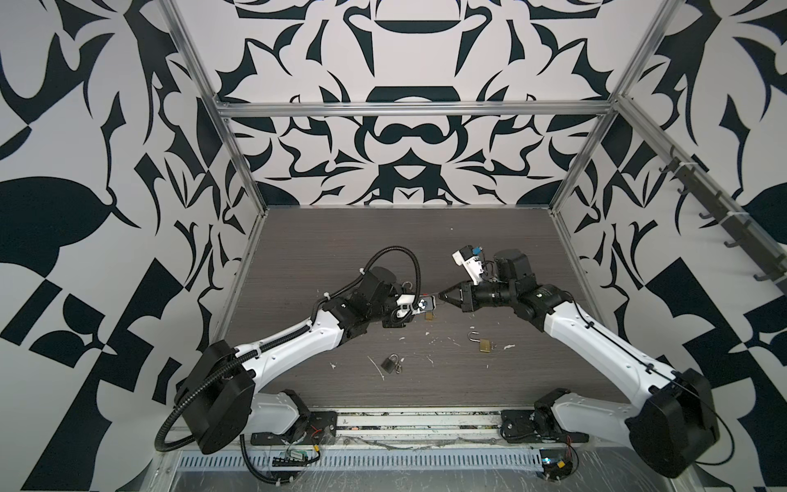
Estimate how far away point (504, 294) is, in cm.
66.2
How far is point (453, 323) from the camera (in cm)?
93.6
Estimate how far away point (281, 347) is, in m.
0.484
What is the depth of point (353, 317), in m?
0.594
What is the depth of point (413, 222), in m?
1.254
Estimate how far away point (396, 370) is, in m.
0.848
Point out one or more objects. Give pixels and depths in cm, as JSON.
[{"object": "black padlock with keys", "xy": [392, 364], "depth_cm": 85.0}, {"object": "large brass padlock", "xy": [485, 345], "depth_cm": 88.2}]
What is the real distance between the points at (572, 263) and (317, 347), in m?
0.963
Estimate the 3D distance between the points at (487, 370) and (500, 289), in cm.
31.2
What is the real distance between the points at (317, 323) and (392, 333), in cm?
40.4
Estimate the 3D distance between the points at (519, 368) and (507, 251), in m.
0.398
